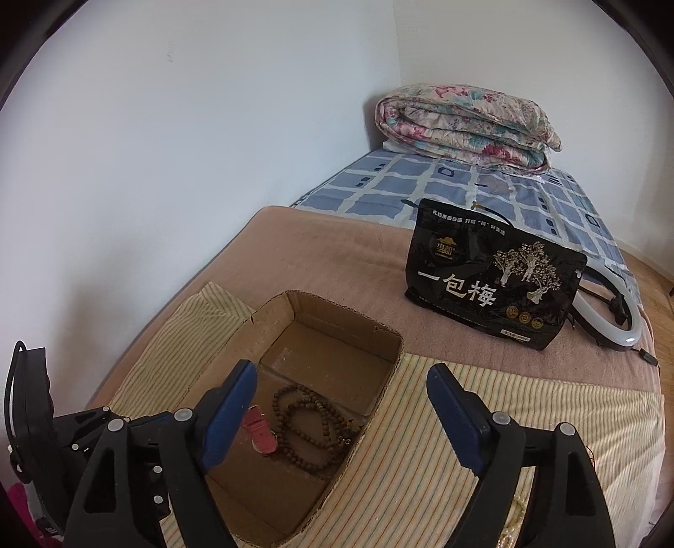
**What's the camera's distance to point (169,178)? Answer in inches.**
14.1 in

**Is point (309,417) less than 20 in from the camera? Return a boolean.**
true

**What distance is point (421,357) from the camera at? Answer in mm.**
303 mm

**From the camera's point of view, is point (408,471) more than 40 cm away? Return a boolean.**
false

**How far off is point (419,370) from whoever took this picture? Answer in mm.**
294 mm

